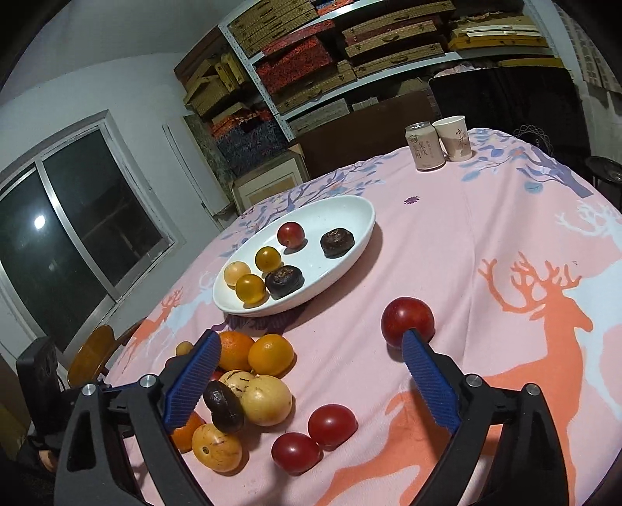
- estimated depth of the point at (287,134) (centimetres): 138.4
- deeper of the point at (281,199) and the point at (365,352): point at (281,199)
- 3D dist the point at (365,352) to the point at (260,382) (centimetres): 8.4
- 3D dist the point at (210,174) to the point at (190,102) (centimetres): 66.6
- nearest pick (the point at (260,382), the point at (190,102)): point at (260,382)
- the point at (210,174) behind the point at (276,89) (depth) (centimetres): 50.4
